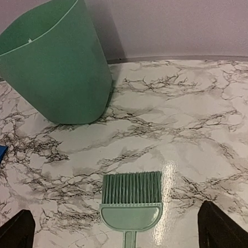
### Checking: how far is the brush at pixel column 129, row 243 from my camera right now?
0.301 m

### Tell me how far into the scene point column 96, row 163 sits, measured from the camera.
0.408 m

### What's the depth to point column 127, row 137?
0.424 m

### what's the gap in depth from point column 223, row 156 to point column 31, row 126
0.179 m

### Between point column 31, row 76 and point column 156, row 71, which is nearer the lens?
Point column 31, row 76

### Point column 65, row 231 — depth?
0.337 m

